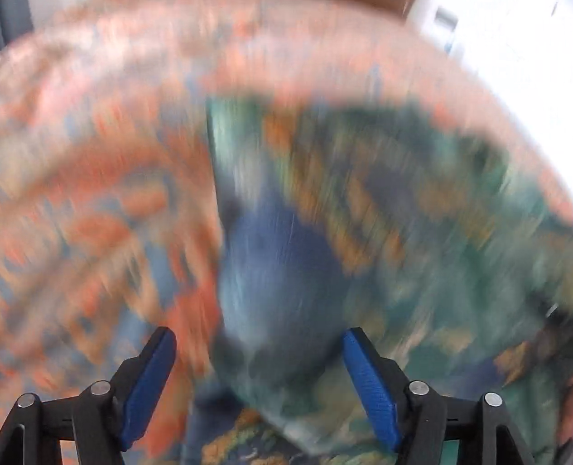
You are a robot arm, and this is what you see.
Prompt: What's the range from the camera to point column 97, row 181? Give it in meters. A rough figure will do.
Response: 0.17

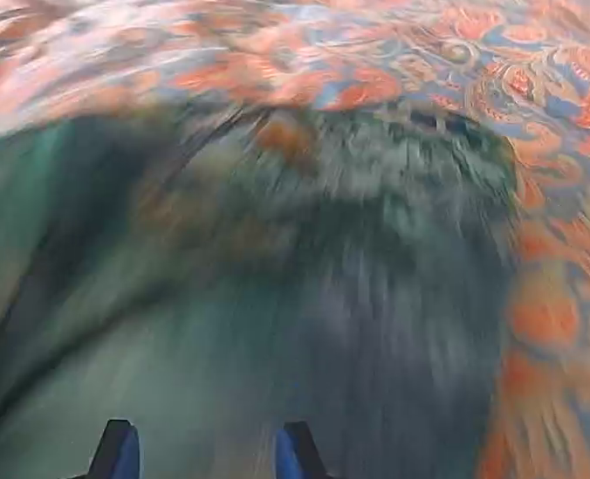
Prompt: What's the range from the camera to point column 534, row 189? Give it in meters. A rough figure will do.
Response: 0.30

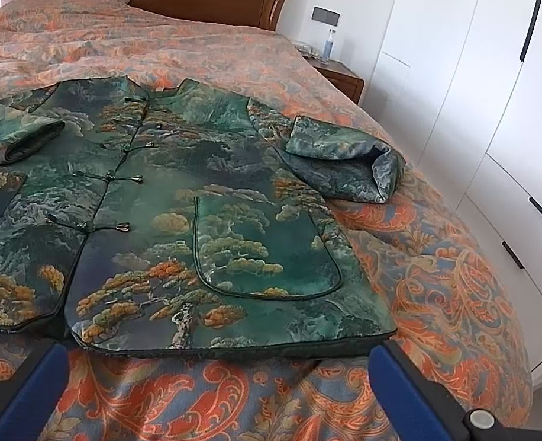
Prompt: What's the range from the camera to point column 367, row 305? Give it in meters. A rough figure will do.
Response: 0.32

